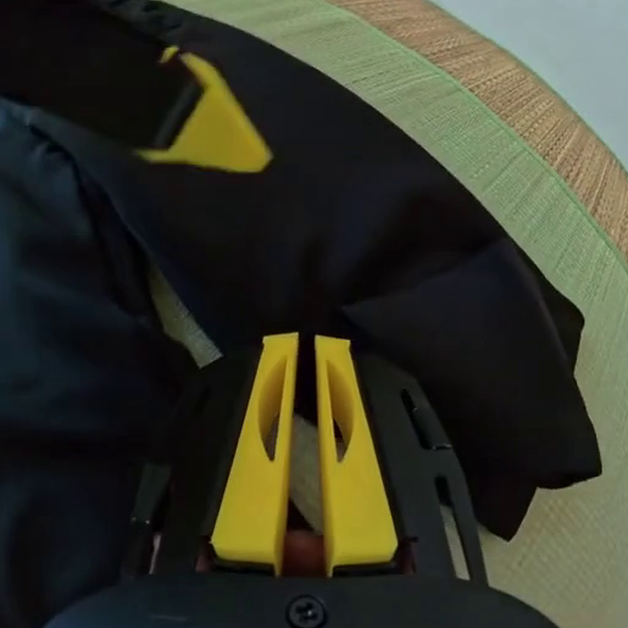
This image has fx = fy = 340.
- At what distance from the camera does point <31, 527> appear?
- 5.2 in
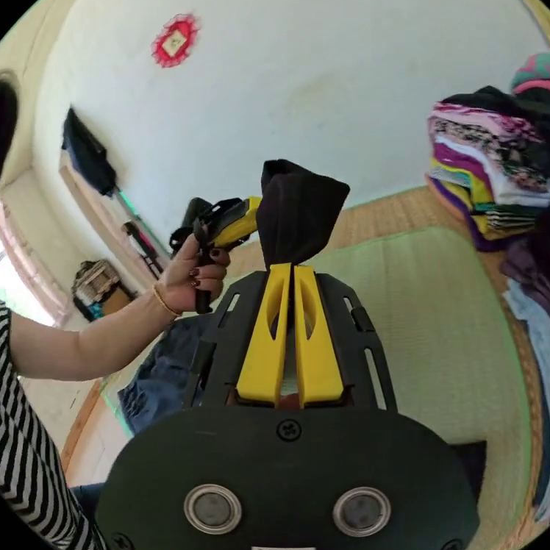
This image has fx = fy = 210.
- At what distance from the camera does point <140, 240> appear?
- 56.9 in
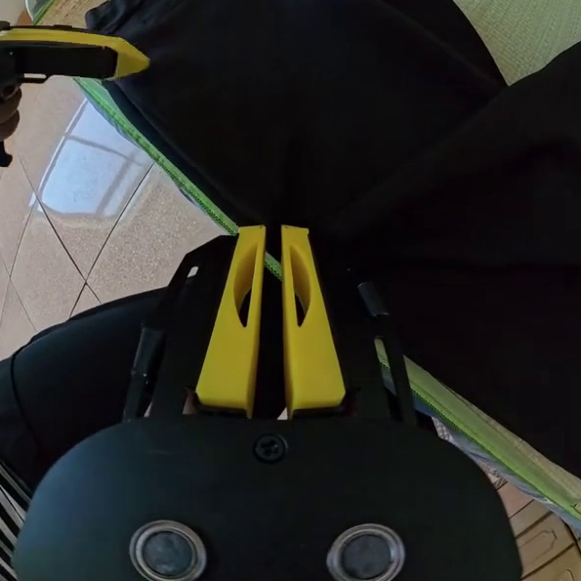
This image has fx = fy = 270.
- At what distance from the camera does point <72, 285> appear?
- 40.8 in
